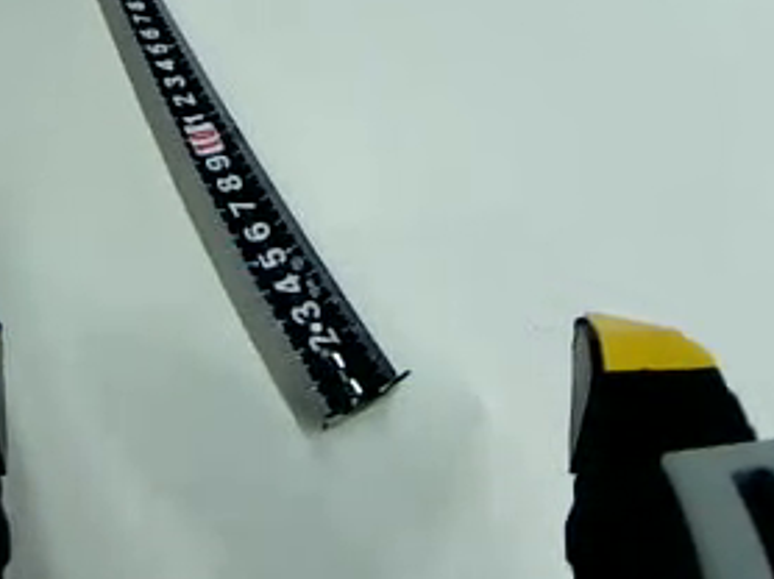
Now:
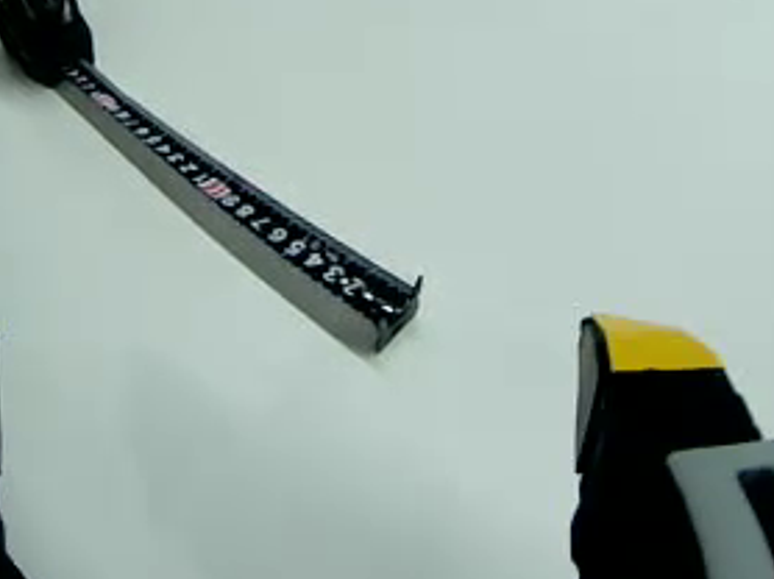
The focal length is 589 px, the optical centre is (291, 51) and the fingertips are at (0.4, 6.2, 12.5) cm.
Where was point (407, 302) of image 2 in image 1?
[382, 388]
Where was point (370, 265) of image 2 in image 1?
[353, 319]
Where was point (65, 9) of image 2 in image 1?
out of view
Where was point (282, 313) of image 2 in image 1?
[229, 335]
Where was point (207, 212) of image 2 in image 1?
[183, 168]
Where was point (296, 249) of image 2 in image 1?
[272, 260]
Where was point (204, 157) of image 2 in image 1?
[207, 88]
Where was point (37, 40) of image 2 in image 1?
out of view
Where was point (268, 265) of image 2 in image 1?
[230, 272]
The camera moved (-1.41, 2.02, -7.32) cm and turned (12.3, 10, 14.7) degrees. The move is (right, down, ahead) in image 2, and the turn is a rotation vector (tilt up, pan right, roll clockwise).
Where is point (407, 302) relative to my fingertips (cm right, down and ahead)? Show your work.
Same point in image 1: (382, 388)
Lens distortion: large, but it mostly cancels out here
Without the rotation = (382, 388) rotated by (-12.3, -10, -14.7) degrees = (396, 541)
Parallax in y = 541 - 302 = 239 px
Pixels from centre = 541 - 51 = 490 px
Depth = (focal length * move down - pixels from centre * move ahead) / parallax = (589 * 2.02 - 490 * (-7.32)) / 239 = (1189.78 - (-3586.8)) / 239 = 4776.58 / 239 = 20.0 cm
Right of the camera ~ 4.3 cm
Down from the camera ~ 9.2 cm
Offset = (right, down, depth) - fingertips = (4.3, 9.2, 20.0) - (0.4, 6.2, 12.5) = (3.9, 3.0, 7.5) cm
Would the fingertips close on that exact spot? no
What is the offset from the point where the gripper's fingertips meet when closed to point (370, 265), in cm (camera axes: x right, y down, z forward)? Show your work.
Same point in image 1: (353, 319)
Lens distortion: large, but it mostly cancels out here
Without the rotation = (353, 319) rotated by (-12.3, -10, -14.7) degrees = (343, 469)
Parallax in y = 469 - 265 = 204 px
Pixels from centre = 469 - 51 = 418 px
Depth = (focal length * move down - pixels from centre * move ahead) / parallax = (589 * 2.02 - 418 * (-7.32)) / 204 = (1189.78 - (-3059.76)) / 204 = 4249.54 / 204 = 20.8 cm
Right of the camera ~ 2.9 cm
Down from the camera ~ 8.0 cm
Offset = (right, down, depth) - fingertips = (2.9, 8.0, 20.8) - (0.4, 6.2, 12.5) = (2.5, 1.8, 8.3) cm
Would the fingertips close on that exact spot? no
